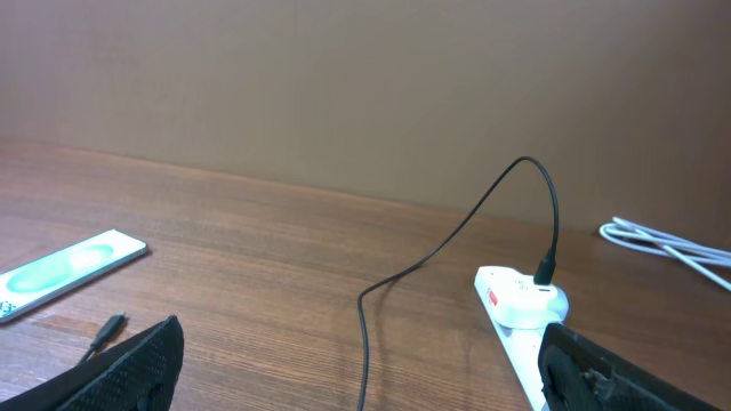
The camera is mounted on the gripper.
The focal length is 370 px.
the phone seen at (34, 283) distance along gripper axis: 21.3 cm
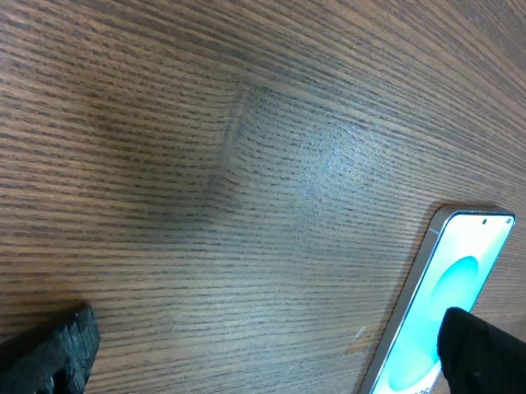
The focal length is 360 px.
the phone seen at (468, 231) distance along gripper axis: 8.3 cm
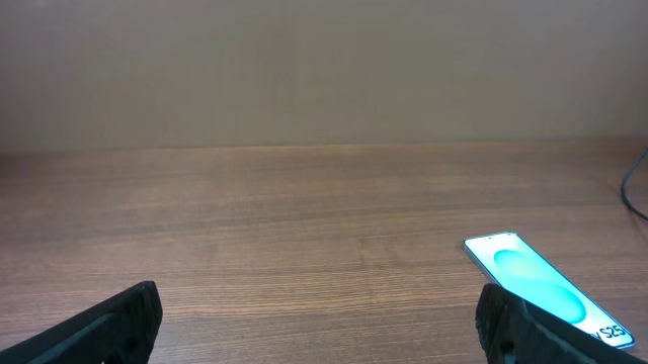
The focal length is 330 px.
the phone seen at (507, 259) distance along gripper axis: 20.3 cm
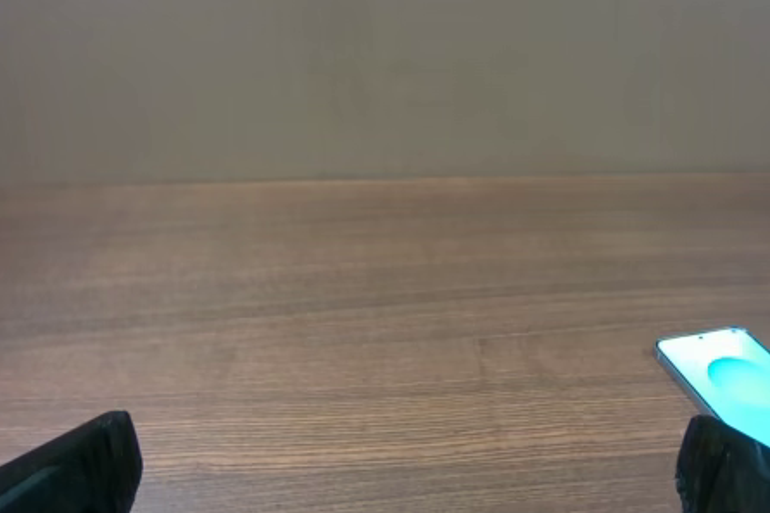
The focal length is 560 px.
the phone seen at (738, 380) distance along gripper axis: 19.8 cm
